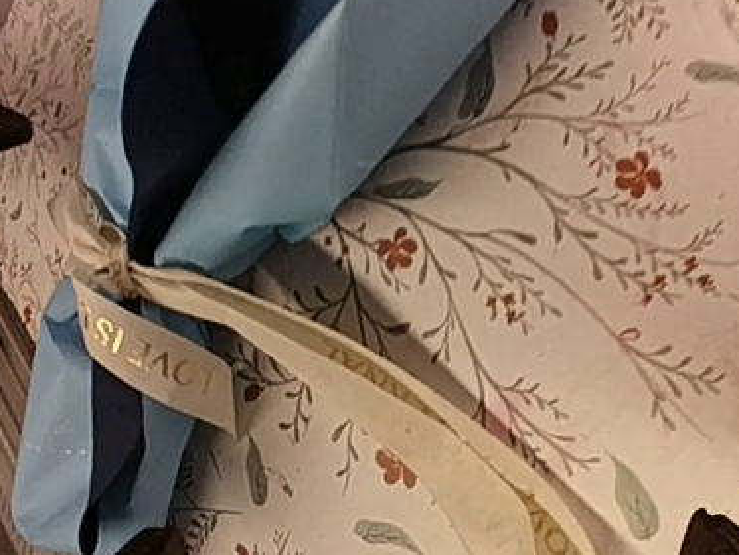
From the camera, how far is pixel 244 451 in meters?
0.276

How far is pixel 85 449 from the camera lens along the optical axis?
25.4 cm

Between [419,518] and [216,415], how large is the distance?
3.54 inches

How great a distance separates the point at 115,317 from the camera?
242 millimetres

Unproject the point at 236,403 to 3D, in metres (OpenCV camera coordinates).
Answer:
(-0.057, 0.054, 0.282)

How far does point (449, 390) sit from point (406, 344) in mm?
23

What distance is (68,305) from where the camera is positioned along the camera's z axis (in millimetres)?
260

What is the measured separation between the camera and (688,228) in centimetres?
17.2

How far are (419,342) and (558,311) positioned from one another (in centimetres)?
5.1

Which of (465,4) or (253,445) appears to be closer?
(465,4)

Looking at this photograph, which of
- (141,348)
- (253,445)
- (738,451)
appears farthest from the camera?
(253,445)

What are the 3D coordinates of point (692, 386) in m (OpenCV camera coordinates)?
(0.087, 0.031, 0.167)

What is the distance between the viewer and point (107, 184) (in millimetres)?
260

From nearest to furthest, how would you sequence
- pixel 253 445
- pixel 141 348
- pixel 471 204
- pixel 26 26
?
pixel 471 204 < pixel 141 348 < pixel 253 445 < pixel 26 26

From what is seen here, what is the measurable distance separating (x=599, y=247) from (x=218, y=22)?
0.531ft

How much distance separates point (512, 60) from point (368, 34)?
0.243 feet

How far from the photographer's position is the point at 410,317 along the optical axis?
230mm

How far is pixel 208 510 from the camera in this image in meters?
0.287

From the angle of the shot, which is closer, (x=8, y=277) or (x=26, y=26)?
(x=8, y=277)

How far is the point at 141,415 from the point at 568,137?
18.4 cm

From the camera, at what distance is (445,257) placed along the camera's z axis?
223 mm

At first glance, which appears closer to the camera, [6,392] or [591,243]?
[591,243]

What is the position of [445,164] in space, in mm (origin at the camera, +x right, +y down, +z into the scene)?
(26, -39, 228)
